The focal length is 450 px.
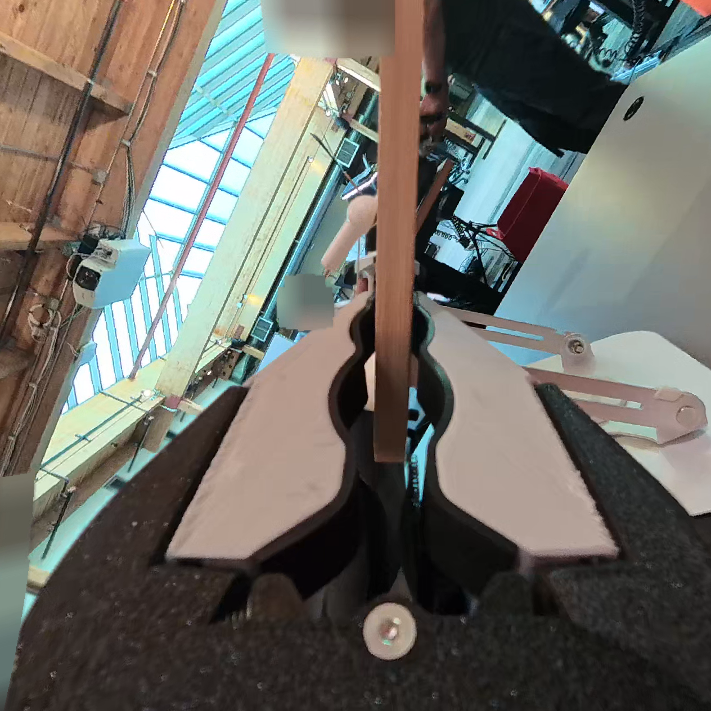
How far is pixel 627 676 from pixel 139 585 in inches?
2.35

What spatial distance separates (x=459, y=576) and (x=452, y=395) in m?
0.033

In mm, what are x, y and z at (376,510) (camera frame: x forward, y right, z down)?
(162, 8, 55)

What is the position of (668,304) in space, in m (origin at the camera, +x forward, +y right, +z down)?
(0.350, 0.259, -0.042)

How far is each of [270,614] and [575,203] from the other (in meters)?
0.703

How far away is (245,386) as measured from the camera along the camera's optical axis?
0.100 metres

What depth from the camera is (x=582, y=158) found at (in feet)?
8.650

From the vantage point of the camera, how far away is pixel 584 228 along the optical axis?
22.32 inches

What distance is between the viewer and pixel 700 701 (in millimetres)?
44

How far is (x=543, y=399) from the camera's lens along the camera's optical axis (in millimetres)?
88

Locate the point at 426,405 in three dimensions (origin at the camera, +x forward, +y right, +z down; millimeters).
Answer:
(107, 17, 12)

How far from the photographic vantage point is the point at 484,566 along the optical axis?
68 millimetres

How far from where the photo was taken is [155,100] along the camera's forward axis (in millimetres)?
3960

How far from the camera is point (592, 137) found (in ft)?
5.122

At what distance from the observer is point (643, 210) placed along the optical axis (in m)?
0.449

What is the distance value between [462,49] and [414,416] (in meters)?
1.428

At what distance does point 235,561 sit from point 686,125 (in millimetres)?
594
